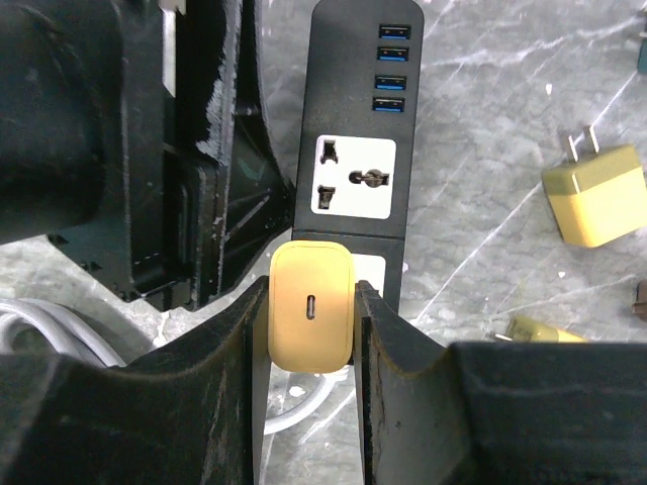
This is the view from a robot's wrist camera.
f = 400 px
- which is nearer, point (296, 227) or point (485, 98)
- Point (296, 227) is closer to the camera.
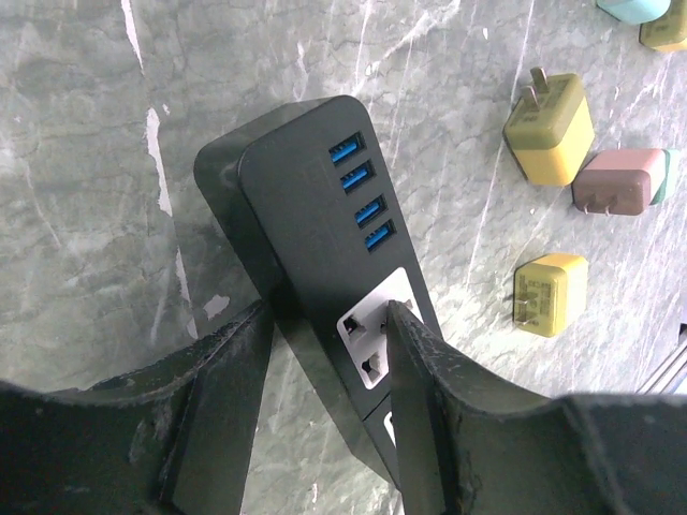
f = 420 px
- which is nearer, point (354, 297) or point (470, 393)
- Point (470, 393) is closer to the camera.
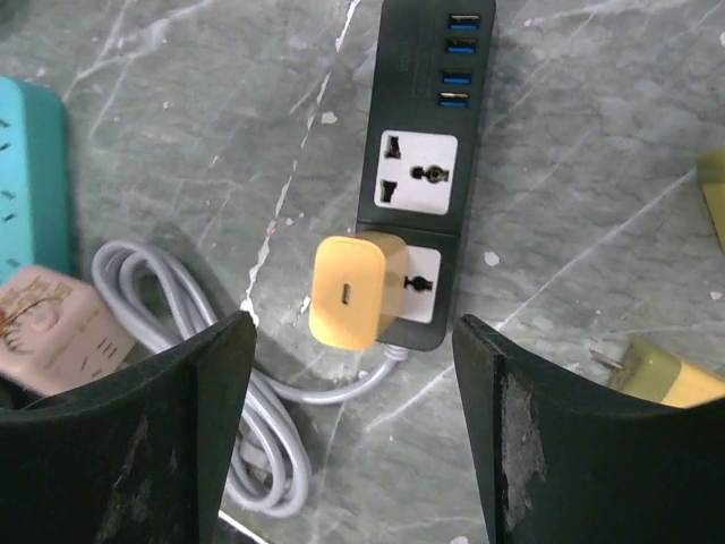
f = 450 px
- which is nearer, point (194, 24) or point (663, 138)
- Point (663, 138) is closer to the camera.
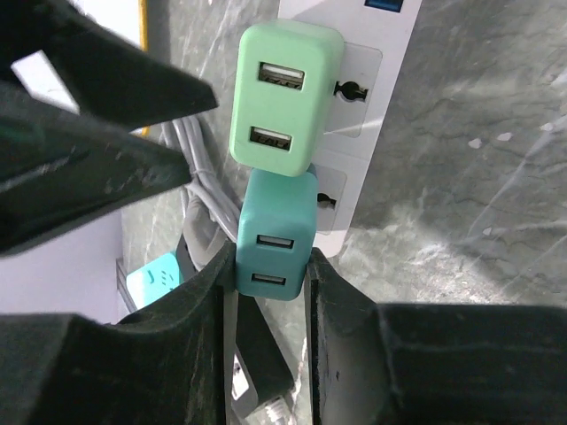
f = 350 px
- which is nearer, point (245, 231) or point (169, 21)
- Point (245, 231) is closer to the camera.
